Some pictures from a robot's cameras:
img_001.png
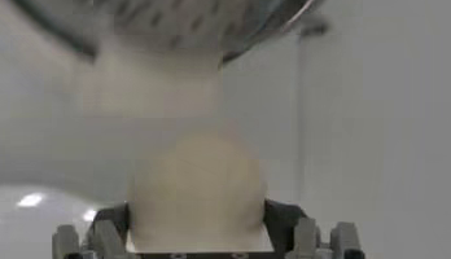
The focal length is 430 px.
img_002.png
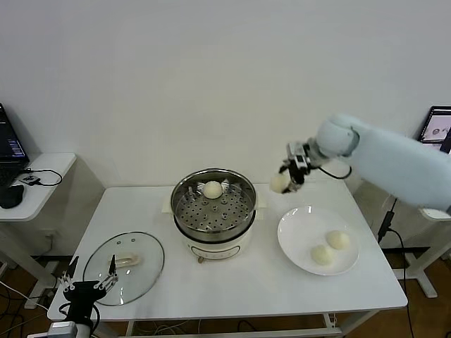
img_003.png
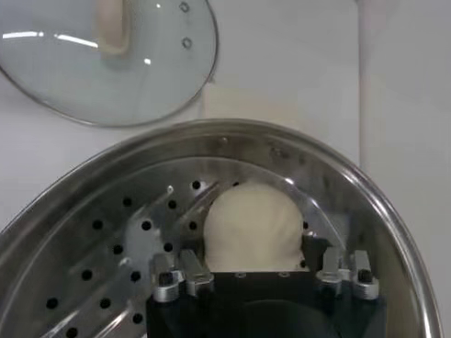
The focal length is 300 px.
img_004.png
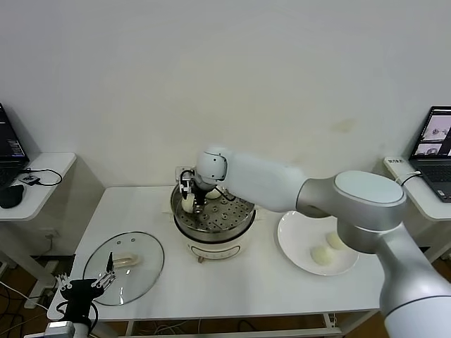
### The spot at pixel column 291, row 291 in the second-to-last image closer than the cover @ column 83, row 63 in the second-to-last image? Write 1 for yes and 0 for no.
1

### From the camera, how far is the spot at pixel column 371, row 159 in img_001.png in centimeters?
The spot at pixel column 371, row 159 in img_001.png sits about 48.4 centimetres away.

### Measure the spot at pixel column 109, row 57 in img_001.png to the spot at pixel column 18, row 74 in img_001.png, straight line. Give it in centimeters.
I'd say 20.2 centimetres.

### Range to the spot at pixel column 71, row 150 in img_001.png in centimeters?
That's 42.7 centimetres.

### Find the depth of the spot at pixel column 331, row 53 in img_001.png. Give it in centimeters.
Estimated at 54.9 centimetres.

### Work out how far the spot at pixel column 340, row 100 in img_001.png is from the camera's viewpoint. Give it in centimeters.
Estimated at 52.9 centimetres.

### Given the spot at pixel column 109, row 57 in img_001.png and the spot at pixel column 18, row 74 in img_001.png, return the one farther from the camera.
The spot at pixel column 18, row 74 in img_001.png.

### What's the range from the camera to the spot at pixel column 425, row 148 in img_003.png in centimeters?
The depth is 41.1 centimetres.

